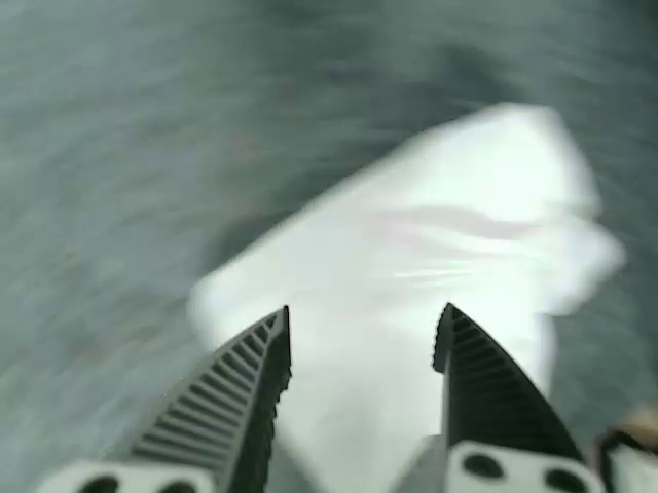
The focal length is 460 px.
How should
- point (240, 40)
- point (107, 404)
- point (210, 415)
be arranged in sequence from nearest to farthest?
point (210, 415), point (240, 40), point (107, 404)

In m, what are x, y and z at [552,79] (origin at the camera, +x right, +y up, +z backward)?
(0.105, 0.079, -0.218)

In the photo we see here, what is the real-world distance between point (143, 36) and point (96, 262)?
111 mm

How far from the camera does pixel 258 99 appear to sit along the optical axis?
220mm

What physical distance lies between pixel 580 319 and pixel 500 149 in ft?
0.32

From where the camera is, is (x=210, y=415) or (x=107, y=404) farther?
(x=107, y=404)

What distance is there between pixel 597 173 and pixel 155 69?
0.22 m

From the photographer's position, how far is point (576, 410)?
24.5 cm

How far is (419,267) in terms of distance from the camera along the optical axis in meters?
0.23

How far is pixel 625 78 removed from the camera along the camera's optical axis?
0.22m

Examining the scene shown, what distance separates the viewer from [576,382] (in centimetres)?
24.2

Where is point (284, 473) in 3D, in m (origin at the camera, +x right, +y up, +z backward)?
(-0.023, -0.121, -0.249)

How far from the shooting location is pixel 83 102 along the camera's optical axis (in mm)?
222

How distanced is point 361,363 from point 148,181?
0.14m

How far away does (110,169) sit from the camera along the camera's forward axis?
227 millimetres

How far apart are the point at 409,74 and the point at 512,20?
0.171 ft

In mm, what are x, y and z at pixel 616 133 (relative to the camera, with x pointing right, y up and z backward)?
(138, 55, -222)

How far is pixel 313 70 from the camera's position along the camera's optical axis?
218 mm

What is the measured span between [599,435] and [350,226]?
0.17 metres

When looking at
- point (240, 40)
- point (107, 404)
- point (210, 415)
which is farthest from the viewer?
point (107, 404)

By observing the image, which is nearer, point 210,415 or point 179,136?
point 210,415

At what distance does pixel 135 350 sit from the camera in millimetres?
241
